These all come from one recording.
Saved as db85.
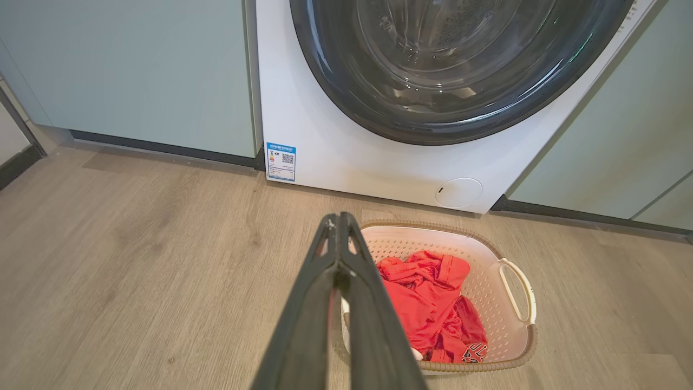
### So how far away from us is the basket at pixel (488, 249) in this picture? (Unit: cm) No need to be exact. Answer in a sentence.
I'd estimate 48 centimeters.

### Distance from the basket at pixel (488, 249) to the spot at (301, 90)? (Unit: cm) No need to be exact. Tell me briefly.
Best guess: 46 centimeters.

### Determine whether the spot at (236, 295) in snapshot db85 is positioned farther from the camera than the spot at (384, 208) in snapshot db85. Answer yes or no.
no

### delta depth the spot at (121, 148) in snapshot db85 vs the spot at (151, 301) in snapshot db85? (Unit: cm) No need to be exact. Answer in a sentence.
It's 26 centimeters farther away.

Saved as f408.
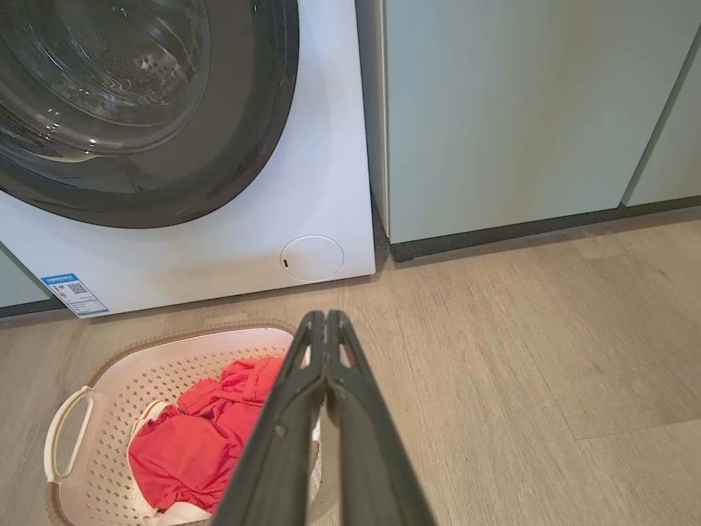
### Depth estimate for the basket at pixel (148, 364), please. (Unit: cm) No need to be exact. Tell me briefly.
Close to 48 centimeters.

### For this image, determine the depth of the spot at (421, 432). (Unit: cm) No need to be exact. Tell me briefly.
Maybe 51 centimeters.

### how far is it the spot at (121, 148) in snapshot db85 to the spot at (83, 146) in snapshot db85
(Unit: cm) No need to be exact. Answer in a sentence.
My estimate is 10 centimeters.

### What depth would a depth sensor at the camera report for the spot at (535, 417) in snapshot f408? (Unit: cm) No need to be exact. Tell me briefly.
Approximately 51 centimeters.

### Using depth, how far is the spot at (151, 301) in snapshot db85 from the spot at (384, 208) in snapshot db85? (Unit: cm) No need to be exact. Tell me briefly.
Around 54 centimeters, point to point.

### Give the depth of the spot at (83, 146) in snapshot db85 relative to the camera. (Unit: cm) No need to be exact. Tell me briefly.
Around 72 centimeters.

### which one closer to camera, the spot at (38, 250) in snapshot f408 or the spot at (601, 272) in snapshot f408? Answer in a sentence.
The spot at (38, 250) in snapshot f408 is closer.

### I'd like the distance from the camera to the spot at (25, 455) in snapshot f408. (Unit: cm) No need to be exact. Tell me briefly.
Looks like 52 centimeters.

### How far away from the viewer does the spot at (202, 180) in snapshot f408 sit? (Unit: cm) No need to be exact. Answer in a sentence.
It's about 47 centimeters away.

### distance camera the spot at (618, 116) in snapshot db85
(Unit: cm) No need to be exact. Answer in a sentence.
The camera is 51 centimeters from the spot at (618, 116) in snapshot db85.

